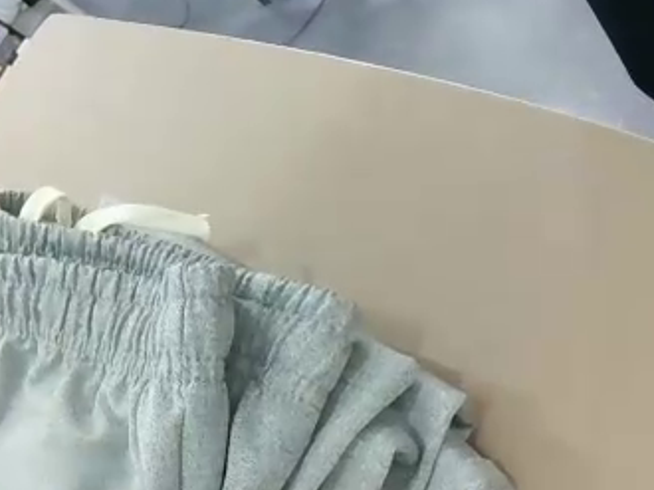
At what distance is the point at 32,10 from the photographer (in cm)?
392.0

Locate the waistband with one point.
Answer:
(117, 298)

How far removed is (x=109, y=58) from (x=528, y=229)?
1.381ft

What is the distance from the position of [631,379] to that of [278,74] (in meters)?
0.264

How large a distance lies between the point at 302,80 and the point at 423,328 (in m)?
0.175

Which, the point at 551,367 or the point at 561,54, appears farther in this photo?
the point at 561,54

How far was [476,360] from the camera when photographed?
245 millimetres

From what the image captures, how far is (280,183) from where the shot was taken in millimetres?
352

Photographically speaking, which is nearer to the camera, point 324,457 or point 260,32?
point 324,457

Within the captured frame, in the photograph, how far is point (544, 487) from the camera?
20.9 cm

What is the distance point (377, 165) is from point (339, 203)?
2.4 centimetres

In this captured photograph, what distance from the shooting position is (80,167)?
1.652 feet

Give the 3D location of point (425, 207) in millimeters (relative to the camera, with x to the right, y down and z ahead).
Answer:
(40, -16, 290)

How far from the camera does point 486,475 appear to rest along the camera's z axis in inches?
8.54

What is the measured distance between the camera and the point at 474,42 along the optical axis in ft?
5.245

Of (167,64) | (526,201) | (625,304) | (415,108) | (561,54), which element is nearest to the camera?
(625,304)

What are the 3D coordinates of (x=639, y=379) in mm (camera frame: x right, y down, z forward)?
(98, 39, 206)

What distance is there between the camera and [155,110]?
46.7 cm
